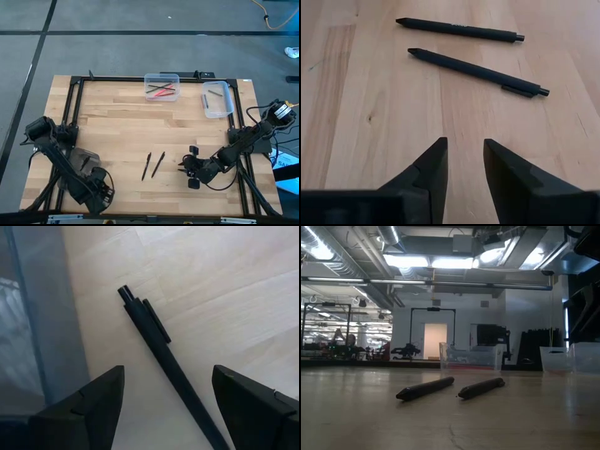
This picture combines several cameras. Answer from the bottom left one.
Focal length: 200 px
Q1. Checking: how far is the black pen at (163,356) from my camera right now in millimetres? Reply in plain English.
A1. Maybe 134mm.

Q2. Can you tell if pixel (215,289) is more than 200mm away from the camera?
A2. nope

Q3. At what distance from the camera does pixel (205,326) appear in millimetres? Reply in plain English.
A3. Roughly 132mm.

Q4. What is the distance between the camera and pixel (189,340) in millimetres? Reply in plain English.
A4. Around 133mm.

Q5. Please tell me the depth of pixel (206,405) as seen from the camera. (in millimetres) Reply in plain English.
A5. Maybe 144mm.

